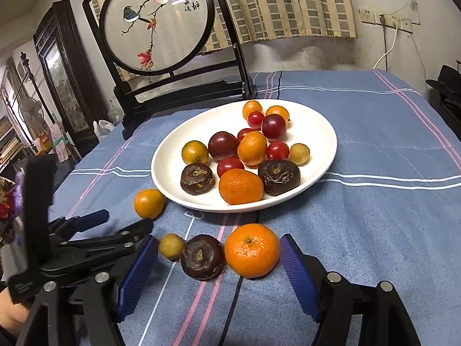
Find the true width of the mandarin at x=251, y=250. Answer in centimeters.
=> 4.3 cm
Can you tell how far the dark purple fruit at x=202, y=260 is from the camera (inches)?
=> 6.4 in
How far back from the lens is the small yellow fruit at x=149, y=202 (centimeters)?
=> 22.8 cm
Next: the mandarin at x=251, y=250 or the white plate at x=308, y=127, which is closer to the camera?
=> The mandarin
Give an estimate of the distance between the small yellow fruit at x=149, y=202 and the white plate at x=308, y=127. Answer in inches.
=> 9.5 in
